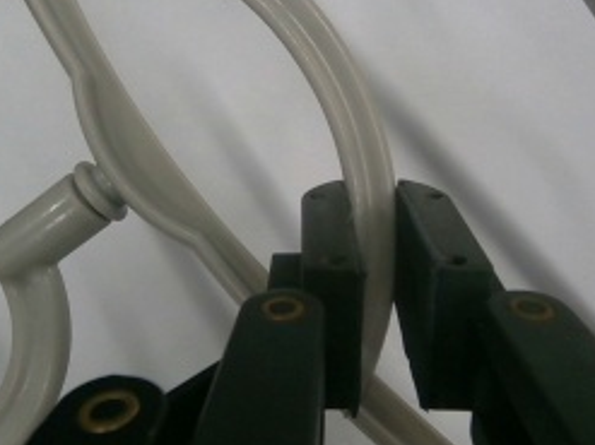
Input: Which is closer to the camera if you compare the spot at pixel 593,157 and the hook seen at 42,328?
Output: The hook seen at 42,328
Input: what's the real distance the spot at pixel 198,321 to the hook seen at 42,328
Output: Approx. 11.4cm
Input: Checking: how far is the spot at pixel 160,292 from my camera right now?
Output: Approx. 20.6cm
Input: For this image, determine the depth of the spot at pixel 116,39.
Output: Approx. 22.8cm
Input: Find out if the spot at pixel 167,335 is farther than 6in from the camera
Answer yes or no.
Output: Yes
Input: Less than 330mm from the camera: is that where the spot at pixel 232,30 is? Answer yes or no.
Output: Yes
